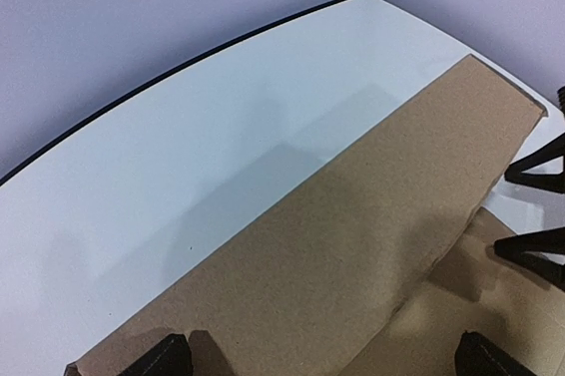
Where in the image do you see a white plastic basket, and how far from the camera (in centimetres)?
I can't find the white plastic basket in this picture.
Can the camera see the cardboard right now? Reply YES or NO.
YES
